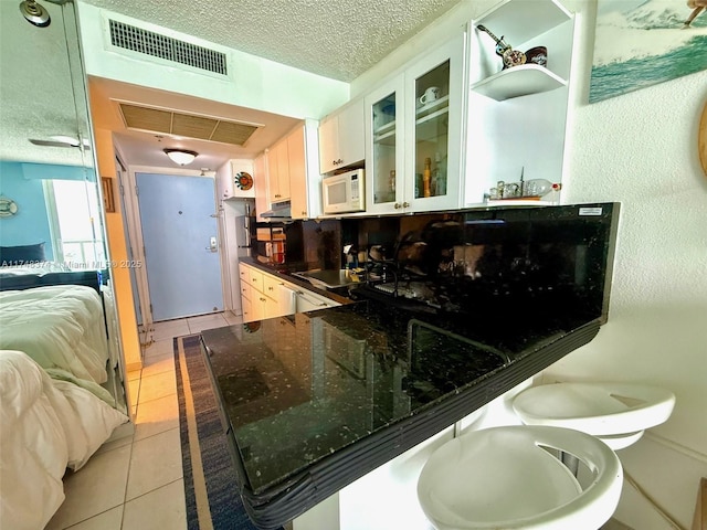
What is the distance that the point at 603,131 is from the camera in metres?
1.08

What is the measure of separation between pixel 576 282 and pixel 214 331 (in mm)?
1466

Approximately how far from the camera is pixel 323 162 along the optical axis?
2.17m

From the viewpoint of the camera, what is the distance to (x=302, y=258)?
3080 mm

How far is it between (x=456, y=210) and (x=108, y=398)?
2.23m

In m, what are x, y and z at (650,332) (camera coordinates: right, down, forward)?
(1.07, 0.24, 1.05)

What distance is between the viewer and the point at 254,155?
322 cm

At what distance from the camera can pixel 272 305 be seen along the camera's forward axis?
267 cm

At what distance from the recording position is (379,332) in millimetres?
1108

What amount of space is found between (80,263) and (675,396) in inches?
110

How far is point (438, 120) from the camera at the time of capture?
1349 mm

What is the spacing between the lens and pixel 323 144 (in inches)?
83.9

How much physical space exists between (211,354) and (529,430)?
1024 mm

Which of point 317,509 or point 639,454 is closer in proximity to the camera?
point 317,509

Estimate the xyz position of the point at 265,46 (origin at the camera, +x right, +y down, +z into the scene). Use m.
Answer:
(-0.53, -1.31, 1.74)

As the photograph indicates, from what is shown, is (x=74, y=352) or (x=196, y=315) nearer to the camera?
(x=74, y=352)

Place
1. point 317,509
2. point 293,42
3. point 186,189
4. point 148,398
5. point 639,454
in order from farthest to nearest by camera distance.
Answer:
point 186,189
point 148,398
point 293,42
point 639,454
point 317,509

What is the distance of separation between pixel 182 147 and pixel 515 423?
343cm

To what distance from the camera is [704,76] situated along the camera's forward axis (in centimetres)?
87

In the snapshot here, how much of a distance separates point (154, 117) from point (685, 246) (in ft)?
9.57

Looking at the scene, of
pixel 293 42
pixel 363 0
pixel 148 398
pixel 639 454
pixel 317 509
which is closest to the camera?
pixel 317 509

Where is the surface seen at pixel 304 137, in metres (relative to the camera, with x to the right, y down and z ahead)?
(-0.37, -0.95, 2.16)
